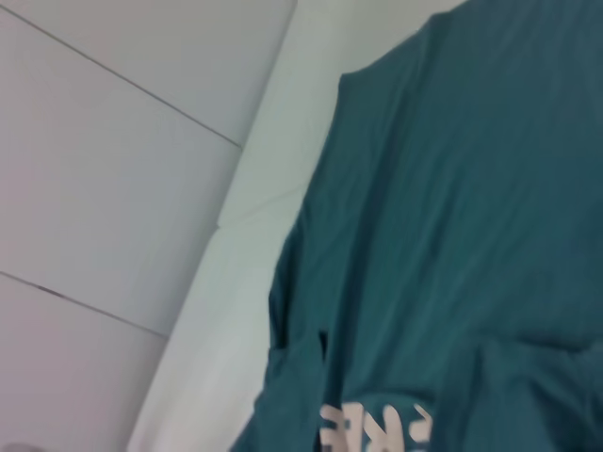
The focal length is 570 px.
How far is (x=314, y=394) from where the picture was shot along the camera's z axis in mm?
515

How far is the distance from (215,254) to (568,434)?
733mm

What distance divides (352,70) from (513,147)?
1.362ft

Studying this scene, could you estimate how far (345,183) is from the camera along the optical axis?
2.198ft

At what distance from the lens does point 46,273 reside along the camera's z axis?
94.7cm

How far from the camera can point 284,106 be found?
3.344ft

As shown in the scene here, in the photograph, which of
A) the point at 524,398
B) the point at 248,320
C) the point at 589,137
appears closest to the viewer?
the point at 524,398

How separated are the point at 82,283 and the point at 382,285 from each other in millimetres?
641

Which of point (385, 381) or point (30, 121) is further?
point (30, 121)

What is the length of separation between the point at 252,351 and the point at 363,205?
0.23m

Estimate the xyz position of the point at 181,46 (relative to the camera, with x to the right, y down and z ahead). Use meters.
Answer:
(-0.245, -0.356, 1.122)

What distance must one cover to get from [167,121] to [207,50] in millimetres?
178

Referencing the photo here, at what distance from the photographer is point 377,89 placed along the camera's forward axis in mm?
714

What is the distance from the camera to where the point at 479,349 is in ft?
1.24

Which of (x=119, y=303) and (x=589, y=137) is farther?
(x=119, y=303)

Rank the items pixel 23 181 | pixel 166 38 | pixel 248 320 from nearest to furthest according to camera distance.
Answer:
pixel 248 320 → pixel 23 181 → pixel 166 38

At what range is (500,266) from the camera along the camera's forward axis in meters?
0.40

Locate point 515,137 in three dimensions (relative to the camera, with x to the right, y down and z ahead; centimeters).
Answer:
(16.6, -7.2, 45.7)

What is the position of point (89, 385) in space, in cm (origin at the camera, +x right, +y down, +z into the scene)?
(-36.4, 26.2, 96.2)

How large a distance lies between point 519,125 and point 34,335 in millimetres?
809

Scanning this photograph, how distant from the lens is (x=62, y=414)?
937 mm

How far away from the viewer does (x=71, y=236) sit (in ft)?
3.19

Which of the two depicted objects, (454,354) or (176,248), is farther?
(176,248)
